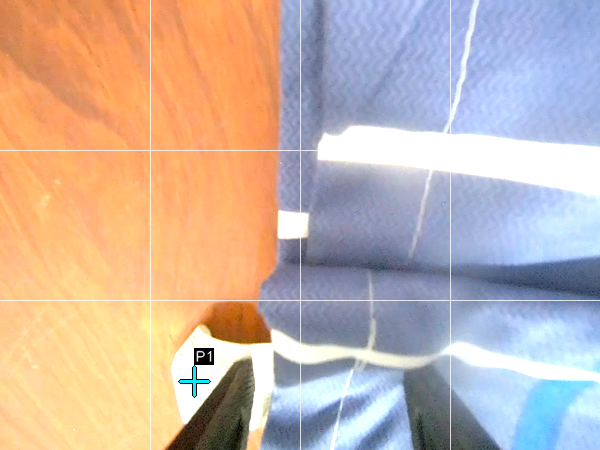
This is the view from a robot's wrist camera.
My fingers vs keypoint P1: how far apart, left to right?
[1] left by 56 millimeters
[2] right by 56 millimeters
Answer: 1
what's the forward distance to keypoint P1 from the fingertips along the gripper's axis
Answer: 9 millimeters.
